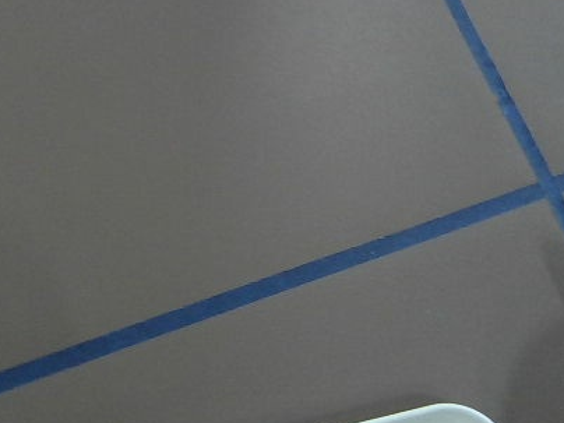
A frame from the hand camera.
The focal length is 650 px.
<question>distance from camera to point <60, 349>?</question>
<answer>Somewhere near 33.1 centimetres.</answer>
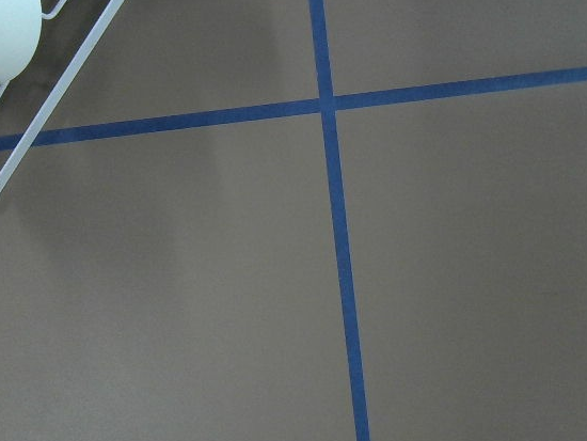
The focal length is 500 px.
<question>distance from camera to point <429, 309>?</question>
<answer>Somewhere near 36.4 centimetres.</answer>
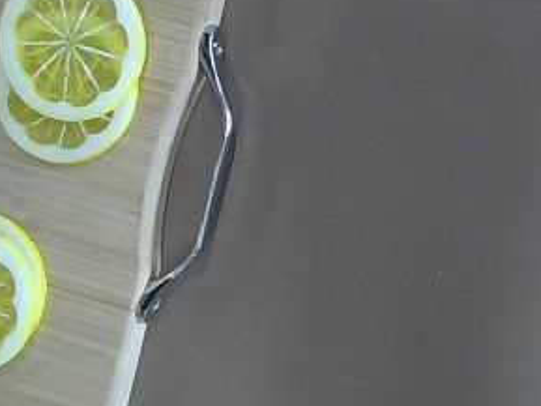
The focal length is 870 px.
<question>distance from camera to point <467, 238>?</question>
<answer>Somewhere near 32.2 centimetres.</answer>
